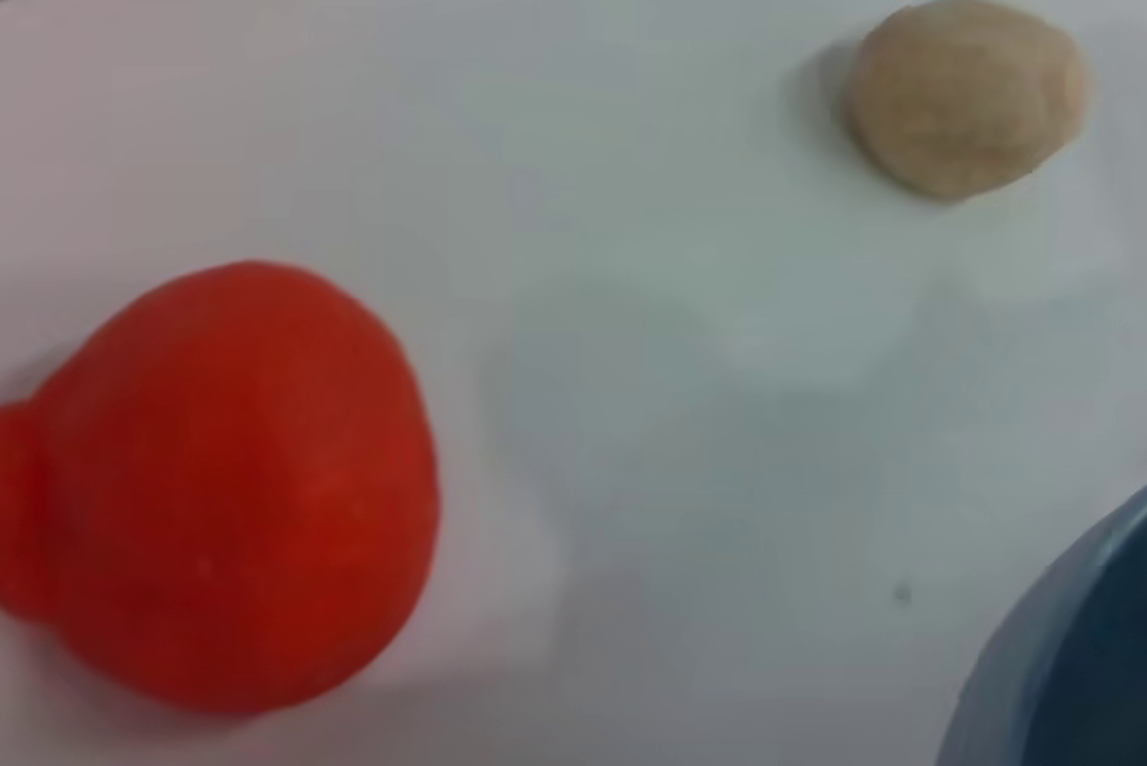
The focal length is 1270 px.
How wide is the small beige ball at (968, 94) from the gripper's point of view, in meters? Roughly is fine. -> About 0.06m
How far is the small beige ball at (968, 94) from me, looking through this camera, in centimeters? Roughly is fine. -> About 34cm
